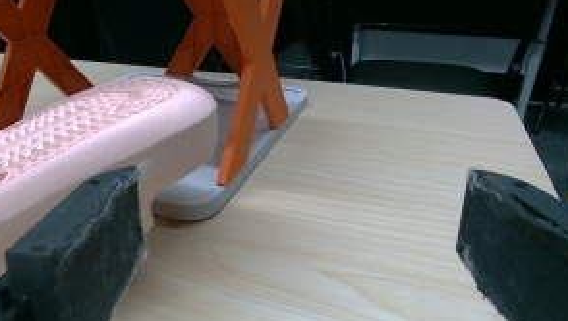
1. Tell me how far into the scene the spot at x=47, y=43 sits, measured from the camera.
Depth: 15.5 inches.
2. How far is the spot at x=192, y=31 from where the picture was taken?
That's 19.2 inches.
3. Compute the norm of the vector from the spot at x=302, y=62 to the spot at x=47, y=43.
Approximately 86.4 inches.
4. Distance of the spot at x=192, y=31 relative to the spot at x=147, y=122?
It's about 13.8 inches.
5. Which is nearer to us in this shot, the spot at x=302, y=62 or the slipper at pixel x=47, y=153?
It's the slipper at pixel x=47, y=153.
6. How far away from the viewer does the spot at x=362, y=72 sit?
The spot at x=362, y=72 sits about 50.4 inches away.
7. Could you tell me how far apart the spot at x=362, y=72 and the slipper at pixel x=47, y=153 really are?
Best guess: 47.2 inches.
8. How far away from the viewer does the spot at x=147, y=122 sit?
About 6.6 inches.
